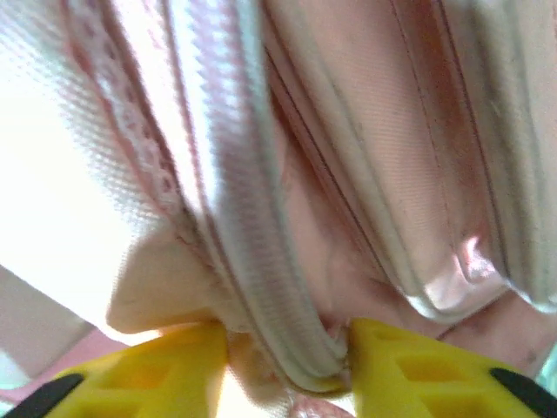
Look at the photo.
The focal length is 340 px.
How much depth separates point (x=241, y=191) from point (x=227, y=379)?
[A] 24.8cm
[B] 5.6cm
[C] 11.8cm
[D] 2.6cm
D
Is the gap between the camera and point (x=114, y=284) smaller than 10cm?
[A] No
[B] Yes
B
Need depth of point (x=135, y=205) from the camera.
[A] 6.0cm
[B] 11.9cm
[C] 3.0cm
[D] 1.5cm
A
